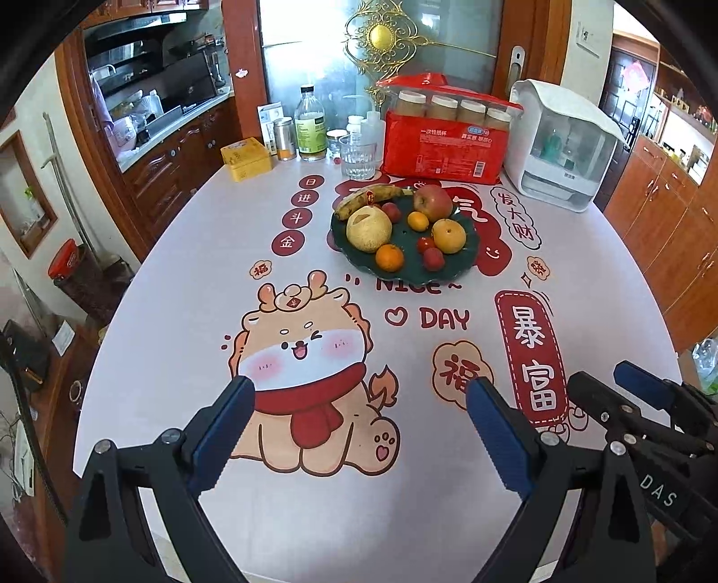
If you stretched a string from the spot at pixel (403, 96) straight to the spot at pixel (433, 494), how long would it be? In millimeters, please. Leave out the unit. 625
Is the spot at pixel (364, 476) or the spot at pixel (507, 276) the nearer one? spot at pixel (364, 476)
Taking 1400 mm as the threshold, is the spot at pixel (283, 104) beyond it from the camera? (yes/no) No
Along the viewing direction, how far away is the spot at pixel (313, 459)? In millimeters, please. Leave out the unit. 251
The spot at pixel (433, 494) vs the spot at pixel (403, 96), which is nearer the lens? spot at pixel (433, 494)
